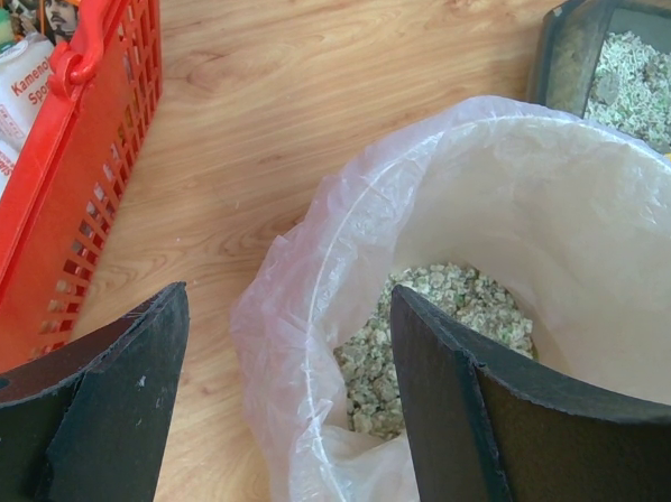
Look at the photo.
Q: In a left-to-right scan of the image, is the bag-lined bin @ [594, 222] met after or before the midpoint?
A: after
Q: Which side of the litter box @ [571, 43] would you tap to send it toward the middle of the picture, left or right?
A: right
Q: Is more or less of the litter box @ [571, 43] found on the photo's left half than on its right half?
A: less
